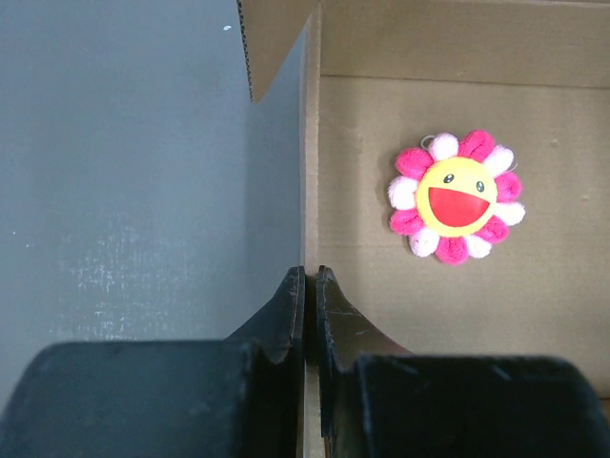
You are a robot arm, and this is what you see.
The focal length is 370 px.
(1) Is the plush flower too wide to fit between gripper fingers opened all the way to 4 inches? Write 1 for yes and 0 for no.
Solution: 0
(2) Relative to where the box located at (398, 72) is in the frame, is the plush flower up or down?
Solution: Down.
